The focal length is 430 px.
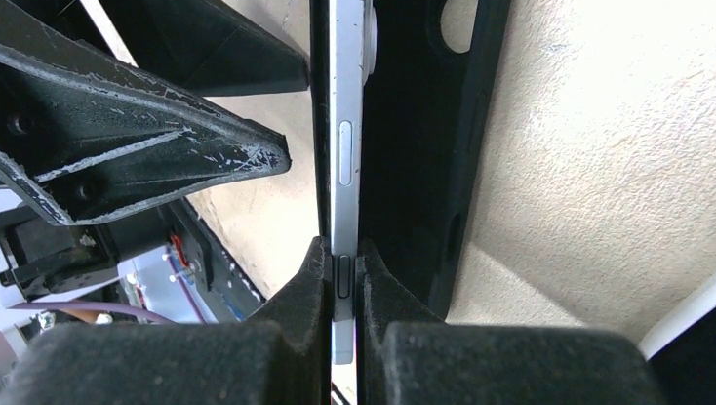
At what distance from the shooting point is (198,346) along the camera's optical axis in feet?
0.110

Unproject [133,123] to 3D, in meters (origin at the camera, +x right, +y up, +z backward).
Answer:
(-0.072, 0.025, -0.133)

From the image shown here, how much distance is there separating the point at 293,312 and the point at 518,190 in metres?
0.079

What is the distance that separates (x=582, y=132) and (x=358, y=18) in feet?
0.205

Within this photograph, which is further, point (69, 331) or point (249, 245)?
point (249, 245)

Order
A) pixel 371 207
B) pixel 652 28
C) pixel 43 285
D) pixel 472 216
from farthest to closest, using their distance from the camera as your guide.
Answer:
1. pixel 43 285
2. pixel 371 207
3. pixel 472 216
4. pixel 652 28

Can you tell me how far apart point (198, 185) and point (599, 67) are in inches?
4.97

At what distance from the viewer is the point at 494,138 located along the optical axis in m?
0.127

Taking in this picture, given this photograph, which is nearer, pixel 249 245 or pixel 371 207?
pixel 371 207

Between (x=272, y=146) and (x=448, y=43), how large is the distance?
6.4 cm

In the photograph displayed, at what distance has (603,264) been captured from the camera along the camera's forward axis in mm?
115

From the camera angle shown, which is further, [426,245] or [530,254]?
[426,245]

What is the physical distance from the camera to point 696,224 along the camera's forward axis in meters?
0.095

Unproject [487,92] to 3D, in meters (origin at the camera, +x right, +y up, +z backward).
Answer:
(0.036, 0.031, -0.119)

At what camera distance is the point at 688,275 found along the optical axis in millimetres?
100

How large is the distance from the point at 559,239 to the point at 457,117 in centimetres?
4.6

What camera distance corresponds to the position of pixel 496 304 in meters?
0.150

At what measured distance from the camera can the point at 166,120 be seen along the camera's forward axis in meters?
0.133

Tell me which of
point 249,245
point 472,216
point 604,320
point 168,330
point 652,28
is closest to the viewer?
point 168,330

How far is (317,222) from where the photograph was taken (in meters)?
0.229

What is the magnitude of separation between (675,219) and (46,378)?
0.387 feet

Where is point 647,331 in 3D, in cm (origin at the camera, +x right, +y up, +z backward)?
(7.7, -3.4, -11.2)

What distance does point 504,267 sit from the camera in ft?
0.465
